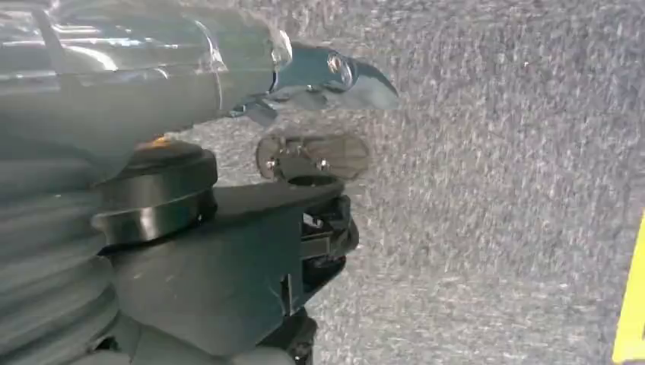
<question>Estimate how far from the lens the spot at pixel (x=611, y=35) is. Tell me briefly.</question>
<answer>The depth of the spot at pixel (x=611, y=35) is 555 millimeters.</answer>
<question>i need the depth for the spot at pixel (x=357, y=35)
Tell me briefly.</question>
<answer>The camera sees the spot at pixel (x=357, y=35) at a depth of 604 millimeters.</answer>
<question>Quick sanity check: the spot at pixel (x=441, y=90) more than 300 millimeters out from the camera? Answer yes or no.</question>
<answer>Yes</answer>
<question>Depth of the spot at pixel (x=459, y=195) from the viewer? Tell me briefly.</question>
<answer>The camera sees the spot at pixel (x=459, y=195) at a depth of 653 millimeters.</answer>
